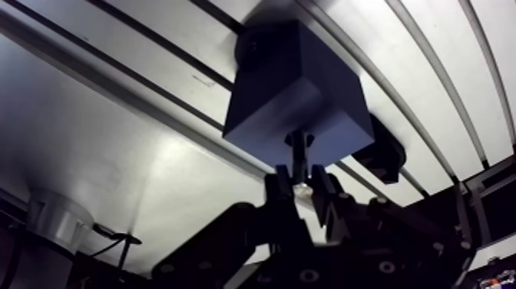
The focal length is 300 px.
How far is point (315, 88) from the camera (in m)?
0.159
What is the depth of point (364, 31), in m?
0.196
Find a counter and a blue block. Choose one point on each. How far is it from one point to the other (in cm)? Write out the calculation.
Counter: pixel (137, 154), depth ≈ 33.0 cm
Blue block: pixel (296, 85), depth ≈ 15.9 cm
Difference in the image plane ≈ 16.1 cm
Depth difference = 33.0 - 15.9 = 17.1 cm
Total distance = √(difference in the image plane² + depth difference²) = √(16.1² + 17.1²) = 23.5 cm
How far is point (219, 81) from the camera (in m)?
0.255
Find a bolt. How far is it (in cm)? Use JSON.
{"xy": [299, 157], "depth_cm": 18.0}
